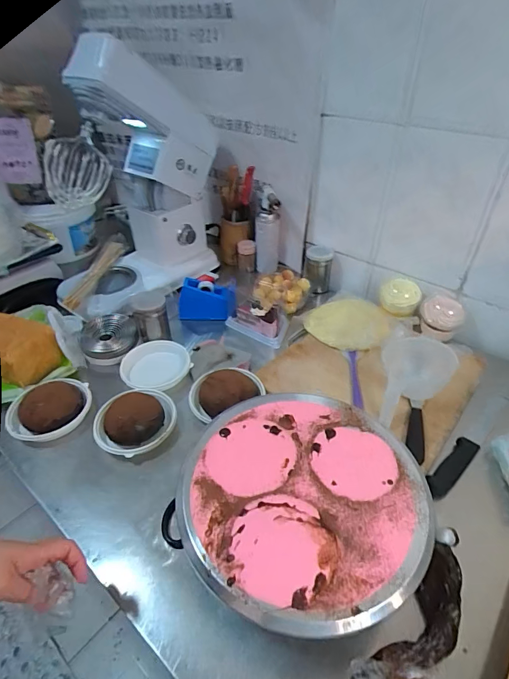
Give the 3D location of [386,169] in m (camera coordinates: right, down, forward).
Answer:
(0.282, -0.362, 0.822)

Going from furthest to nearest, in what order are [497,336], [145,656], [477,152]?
[145,656] → [497,336] → [477,152]

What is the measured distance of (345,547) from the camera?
0.402 meters

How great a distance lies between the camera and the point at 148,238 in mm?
1016

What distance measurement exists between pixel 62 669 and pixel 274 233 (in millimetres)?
1267

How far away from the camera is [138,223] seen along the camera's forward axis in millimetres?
987

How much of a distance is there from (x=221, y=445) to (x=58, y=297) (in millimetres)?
644

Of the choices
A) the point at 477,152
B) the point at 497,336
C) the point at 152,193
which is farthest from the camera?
the point at 152,193

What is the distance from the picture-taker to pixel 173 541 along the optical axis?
52.3cm

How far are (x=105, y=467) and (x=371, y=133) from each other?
806 millimetres

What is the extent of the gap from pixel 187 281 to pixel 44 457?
0.458 meters

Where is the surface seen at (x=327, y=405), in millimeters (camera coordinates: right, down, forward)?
(104, 94, 552)

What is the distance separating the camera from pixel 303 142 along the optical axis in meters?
0.888

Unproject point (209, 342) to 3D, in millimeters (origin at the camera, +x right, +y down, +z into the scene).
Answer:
(-97, 7, 818)

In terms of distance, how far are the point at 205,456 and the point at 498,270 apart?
661 mm

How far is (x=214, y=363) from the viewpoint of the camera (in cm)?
76.6

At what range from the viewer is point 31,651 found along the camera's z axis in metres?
1.030

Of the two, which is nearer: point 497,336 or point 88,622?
point 497,336

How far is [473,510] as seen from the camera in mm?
569

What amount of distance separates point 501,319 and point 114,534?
805mm

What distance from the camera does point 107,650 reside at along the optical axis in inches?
40.90

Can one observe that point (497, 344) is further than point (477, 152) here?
Yes

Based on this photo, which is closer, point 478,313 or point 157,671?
point 478,313
